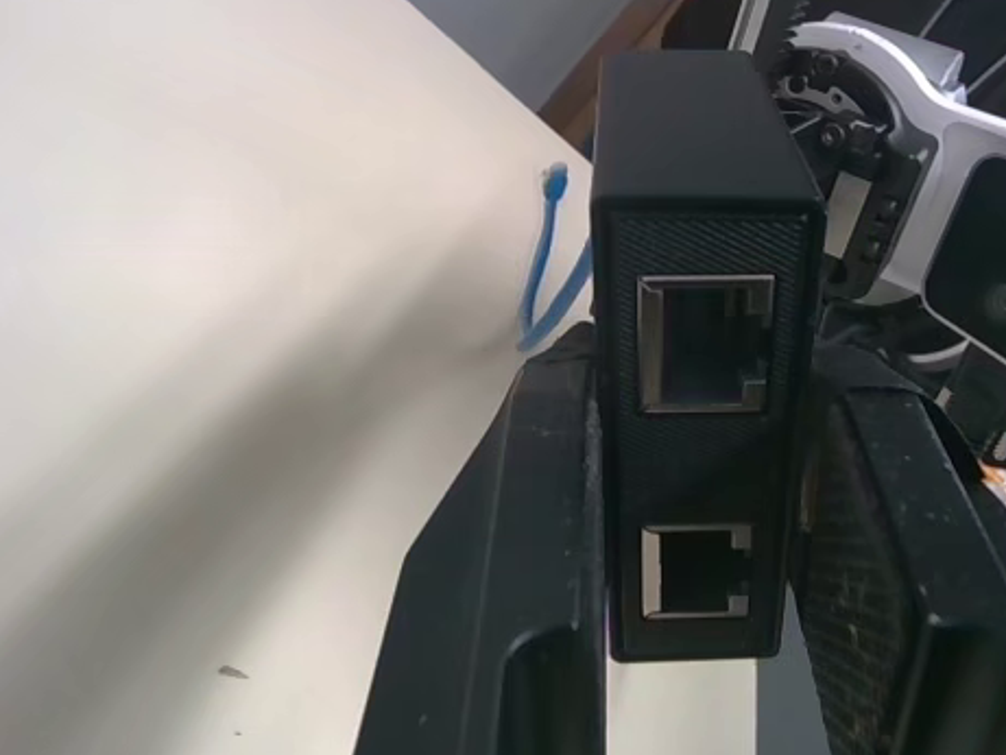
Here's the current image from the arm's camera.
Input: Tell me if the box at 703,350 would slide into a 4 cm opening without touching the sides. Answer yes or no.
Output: Yes
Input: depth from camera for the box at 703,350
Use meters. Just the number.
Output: 0.080
